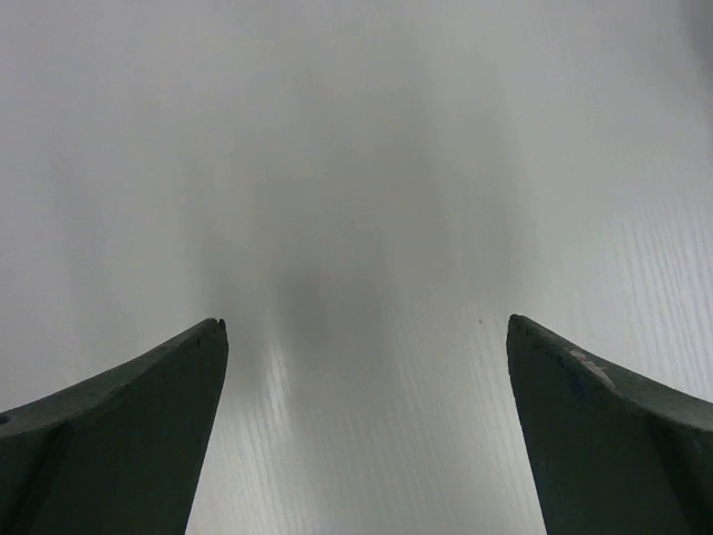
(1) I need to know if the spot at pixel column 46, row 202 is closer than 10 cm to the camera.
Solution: No.
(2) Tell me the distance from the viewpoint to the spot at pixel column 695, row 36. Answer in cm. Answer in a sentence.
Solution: The distance from the camera to the spot at pixel column 695, row 36 is 23.0 cm.
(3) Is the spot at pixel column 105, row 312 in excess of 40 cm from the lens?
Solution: No.
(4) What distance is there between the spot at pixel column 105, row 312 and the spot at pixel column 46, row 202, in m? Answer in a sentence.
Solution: The spot at pixel column 105, row 312 and the spot at pixel column 46, row 202 sit about 0.054 m from each other.
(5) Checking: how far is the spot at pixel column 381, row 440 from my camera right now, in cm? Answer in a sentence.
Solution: Looking through the camera, the spot at pixel column 381, row 440 is about 21.2 cm away.
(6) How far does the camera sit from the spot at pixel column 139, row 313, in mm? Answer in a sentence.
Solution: Measured from the camera, the spot at pixel column 139, row 313 is 208 mm away.
